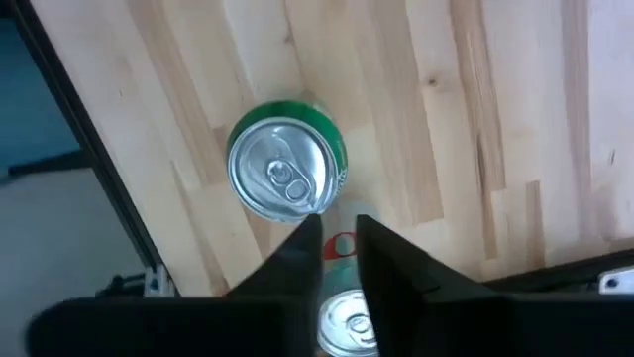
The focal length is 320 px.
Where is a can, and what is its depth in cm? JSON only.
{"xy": [287, 158], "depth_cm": 15.4}
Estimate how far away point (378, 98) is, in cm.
26.3
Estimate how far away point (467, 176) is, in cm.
28.2
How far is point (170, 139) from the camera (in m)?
0.28
